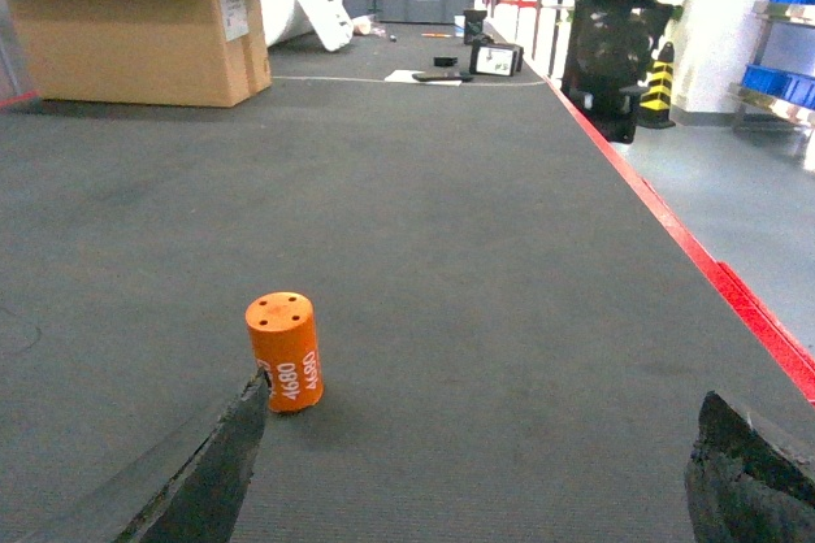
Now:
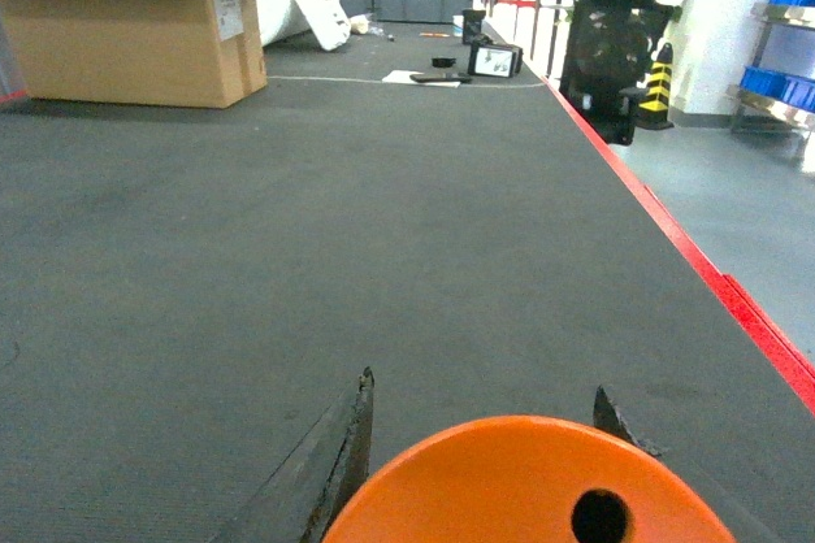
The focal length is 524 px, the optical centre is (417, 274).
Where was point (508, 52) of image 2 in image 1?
[509, 51]
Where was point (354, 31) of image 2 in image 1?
[356, 32]
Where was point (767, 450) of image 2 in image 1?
hidden
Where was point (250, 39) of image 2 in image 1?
[255, 40]
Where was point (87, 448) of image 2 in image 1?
[108, 422]
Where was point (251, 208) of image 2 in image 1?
[258, 202]
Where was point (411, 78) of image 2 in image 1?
[413, 77]
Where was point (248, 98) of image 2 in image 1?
[254, 97]
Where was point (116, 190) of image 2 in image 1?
[127, 185]
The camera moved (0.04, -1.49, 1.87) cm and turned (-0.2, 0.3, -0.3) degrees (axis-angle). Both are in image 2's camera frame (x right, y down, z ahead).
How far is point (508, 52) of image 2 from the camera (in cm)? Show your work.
Match in image 1: (509, 51)
Lens distortion: small
Corrected for the turn = (509, 51) rotated by (0.2, -0.3, 0.3) degrees = (507, 50)
Shift in y = 50 - 52 = -2 px, too small to triangulate
Depth by eye ≈ 150.5 cm
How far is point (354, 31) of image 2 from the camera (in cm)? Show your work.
Match in image 1: (356, 32)
Lens distortion: small
Corrected for the turn = (356, 32) rotated by (0.2, -0.3, 0.3) degrees = (354, 29)
Shift in y = 29 - 31 = -2 px, too small to triangulate
Depth by eye ≈ 236.1 cm
